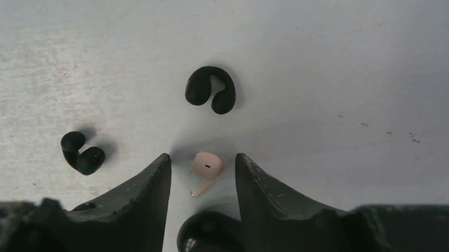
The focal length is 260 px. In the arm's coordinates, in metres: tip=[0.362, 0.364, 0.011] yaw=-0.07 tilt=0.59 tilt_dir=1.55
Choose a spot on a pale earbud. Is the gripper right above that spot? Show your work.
Pale earbud: pixel (206, 167)
Where the gripper would land: (201, 158)
Error right in the image ≈ 0.002 m
Error up in the image ≈ -0.004 m
Image right, in the arm's axes = (cos(yaw), sin(yaw)) = (cos(-0.07), sin(-0.07)) = (0.998, -0.070)
Image up, in the arm's axes = (-sin(yaw), cos(yaw)) = (0.070, 0.998)
Move = error right × image right + error up × image up = 0.002 × (0.998, -0.070) + (-0.004) × (0.070, 0.998) = (0.002, -0.004) m
Target = tip + move = (0.362, 0.364) + (0.002, -0.004) = (0.364, 0.360) m
Length of the move = √(0.002² + (-0.004)²) = 0.004 m
Lined up (within 0.02 m)? 0.004 < 0.02, so yes
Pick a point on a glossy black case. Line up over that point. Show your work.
Glossy black case: pixel (210, 245)
Where the gripper would land: (201, 158)
Error right in the image ≈ 0.005 m
Error up in the image ≈ -0.048 m
Image right, in the arm's axes = (cos(yaw), sin(yaw)) = (cos(-0.07), sin(-0.07)) = (0.998, -0.070)
Image up, in the arm's axes = (-sin(yaw), cos(yaw)) = (0.070, 0.998)
Move = error right × image right + error up × image up = 0.005 × (0.998, -0.070) + (-0.048) × (0.070, 0.998) = (0.002, -0.048) m
Target = tip + move = (0.362, 0.364) + (0.002, -0.048) = (0.364, 0.316) m
Length of the move = √(0.002² + (-0.048)²) = 0.048 m
Lined up before the move (within 0.02 m)? 0.048 ≥ 0.02, so no
